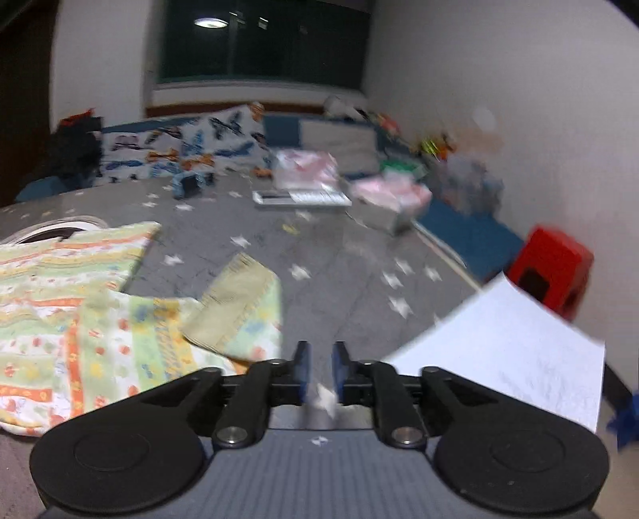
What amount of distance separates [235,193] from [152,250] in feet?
0.739

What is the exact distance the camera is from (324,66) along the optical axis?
2.440 meters

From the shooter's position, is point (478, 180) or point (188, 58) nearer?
point (478, 180)

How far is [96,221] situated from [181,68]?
8.504ft

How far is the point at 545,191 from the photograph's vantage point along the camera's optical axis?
3.905 ft

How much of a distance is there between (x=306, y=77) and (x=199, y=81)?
105.6cm

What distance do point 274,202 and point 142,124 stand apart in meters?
1.818

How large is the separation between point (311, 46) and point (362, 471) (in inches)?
126.43

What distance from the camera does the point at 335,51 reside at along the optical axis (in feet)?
7.777

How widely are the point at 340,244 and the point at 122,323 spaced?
27.0cm

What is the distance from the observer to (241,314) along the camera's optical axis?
0.769 feet

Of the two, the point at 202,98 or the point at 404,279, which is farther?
the point at 202,98

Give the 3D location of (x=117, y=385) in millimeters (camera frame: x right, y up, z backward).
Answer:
(-143, -77, -164)

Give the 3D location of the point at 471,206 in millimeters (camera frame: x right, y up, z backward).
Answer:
(839, 389, -1461)

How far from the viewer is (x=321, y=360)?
0.719 feet

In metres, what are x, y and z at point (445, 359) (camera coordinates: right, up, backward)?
(0.106, -0.070, -0.228)

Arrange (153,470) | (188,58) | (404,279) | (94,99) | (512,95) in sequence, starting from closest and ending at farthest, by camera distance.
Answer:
1. (153,470)
2. (404,279)
3. (512,95)
4. (94,99)
5. (188,58)

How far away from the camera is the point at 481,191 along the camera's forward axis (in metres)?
1.414

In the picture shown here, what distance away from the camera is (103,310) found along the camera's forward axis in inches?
7.70

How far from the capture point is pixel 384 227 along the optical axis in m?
0.426

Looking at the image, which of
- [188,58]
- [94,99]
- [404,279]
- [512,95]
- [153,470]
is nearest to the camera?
[153,470]

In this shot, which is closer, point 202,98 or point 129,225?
point 129,225

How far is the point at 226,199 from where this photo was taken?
1.570ft
